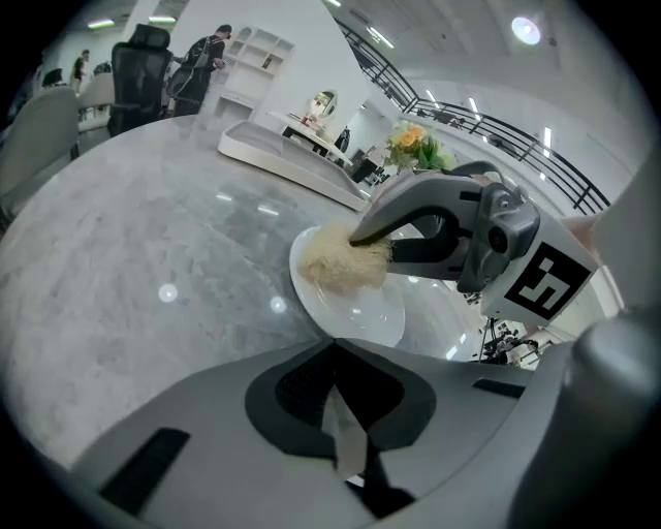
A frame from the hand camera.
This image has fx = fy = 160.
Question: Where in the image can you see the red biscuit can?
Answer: red biscuit can not visible

